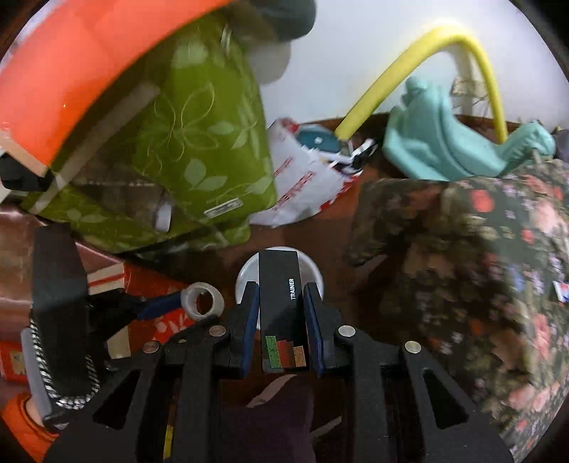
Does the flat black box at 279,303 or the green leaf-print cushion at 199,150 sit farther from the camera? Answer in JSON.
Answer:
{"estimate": "green leaf-print cushion"}
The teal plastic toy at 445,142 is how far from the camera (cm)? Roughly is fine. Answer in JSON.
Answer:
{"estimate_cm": 46}
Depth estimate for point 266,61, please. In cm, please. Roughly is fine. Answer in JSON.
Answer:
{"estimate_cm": 48}
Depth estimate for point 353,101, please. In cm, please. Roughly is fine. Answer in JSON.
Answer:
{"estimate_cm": 64}
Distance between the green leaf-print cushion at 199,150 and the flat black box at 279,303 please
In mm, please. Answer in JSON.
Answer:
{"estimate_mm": 189}
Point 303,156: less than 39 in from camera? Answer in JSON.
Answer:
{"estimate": true}
